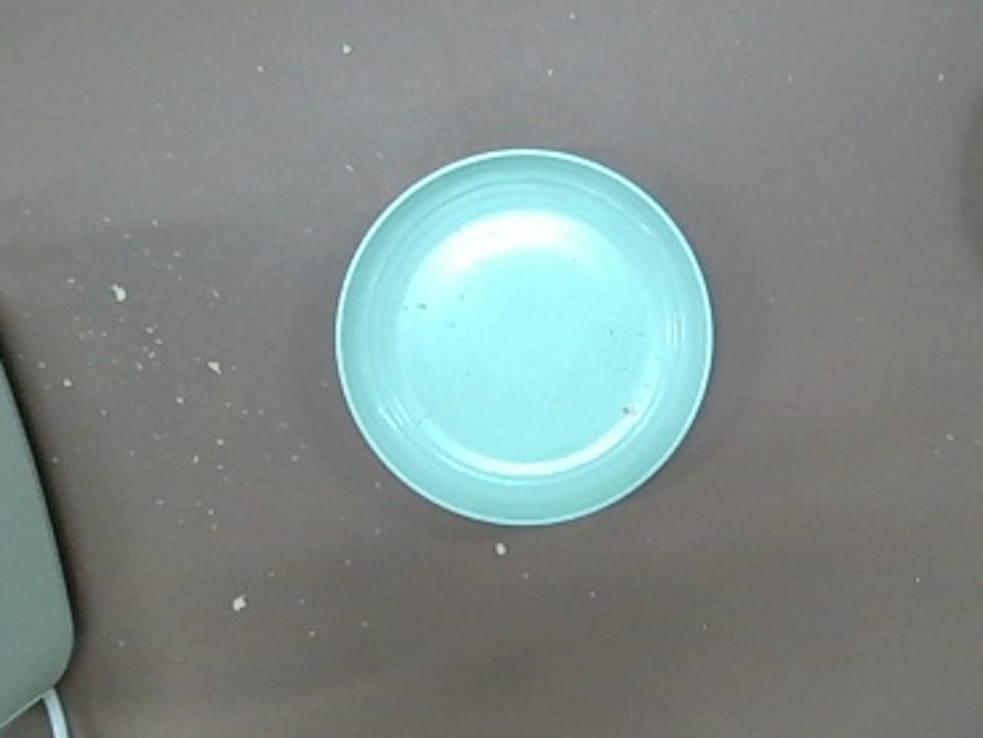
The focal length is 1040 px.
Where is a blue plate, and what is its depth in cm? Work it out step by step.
Pixel: (523, 313)
Edge pixels: (357, 253), (690, 420)
Span in pixels = sqrt((690 - 357)**2 + (420 - 253)**2) = 373 px
Real span ~ 19.7 cm
Distance = focal length * real span / span in pixels = 1040 * 19.7 / 373 = 54.9 cm
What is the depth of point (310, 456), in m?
0.569
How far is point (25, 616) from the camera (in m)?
0.514
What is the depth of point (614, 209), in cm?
54.3
